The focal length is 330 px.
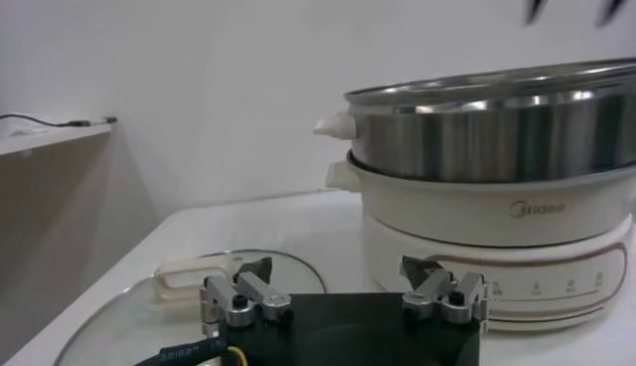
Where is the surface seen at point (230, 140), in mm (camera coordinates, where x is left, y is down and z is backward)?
(197, -98, -705)

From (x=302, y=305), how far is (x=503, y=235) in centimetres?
18.3

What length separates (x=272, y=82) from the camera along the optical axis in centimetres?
66.8

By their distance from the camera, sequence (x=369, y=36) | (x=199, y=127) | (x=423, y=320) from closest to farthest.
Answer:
(x=423, y=320)
(x=369, y=36)
(x=199, y=127)

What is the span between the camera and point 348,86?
67.0 centimetres

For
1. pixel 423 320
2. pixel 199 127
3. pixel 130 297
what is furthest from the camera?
pixel 199 127

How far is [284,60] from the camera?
655 millimetres

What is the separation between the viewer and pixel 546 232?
25.4cm

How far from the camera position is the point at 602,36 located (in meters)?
0.637

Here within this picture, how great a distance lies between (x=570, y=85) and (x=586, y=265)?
0.146 metres

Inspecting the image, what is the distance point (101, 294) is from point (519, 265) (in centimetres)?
50.1

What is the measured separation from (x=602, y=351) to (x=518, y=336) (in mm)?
60

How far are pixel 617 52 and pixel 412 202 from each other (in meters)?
0.682

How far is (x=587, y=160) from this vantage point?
0.234 meters

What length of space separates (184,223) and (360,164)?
1.488 ft

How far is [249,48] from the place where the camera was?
648 mm

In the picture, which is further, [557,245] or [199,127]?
[199,127]

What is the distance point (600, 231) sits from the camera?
0.260 meters

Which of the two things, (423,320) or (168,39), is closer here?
(423,320)

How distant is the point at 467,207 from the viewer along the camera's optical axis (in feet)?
0.862

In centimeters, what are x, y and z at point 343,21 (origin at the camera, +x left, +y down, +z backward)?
(-4.3, -32.0, -63.2)

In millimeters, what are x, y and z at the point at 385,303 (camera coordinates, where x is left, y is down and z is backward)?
(-33, 60, -167)

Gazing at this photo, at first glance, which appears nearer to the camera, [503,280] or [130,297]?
[503,280]
